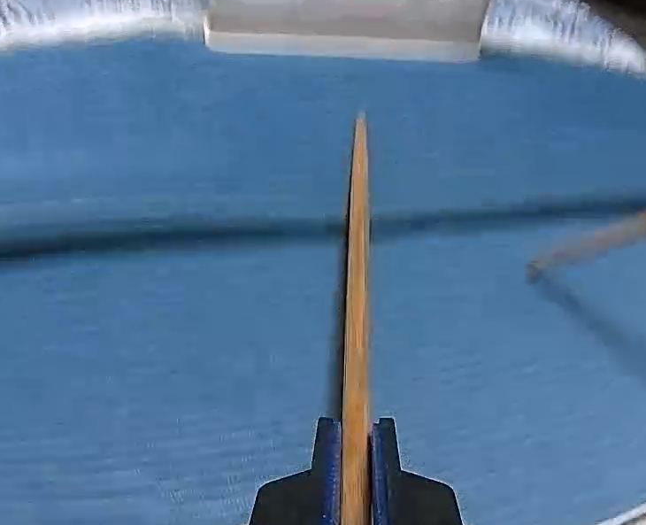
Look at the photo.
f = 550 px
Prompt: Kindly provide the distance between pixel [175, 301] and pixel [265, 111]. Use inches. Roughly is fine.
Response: Best guess: 5 in.

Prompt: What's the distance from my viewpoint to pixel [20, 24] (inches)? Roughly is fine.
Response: Pixel [20, 24] sits about 13 in away.

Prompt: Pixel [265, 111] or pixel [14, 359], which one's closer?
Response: That's pixel [14, 359].

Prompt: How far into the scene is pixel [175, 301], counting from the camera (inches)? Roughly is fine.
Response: Maybe 7 in.

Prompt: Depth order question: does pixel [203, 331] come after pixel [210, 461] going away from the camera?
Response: Yes.

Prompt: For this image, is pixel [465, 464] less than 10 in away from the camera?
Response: Yes.

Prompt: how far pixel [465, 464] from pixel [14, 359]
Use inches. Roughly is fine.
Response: It comes to 6 in.

